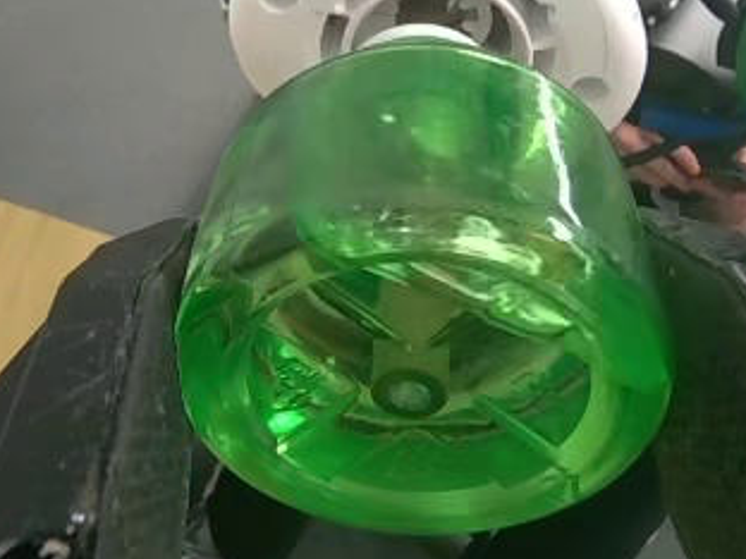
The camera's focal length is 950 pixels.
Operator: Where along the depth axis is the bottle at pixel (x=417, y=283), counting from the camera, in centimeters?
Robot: 8.0 centimeters
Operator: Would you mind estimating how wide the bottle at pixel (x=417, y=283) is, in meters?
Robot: 0.041 meters
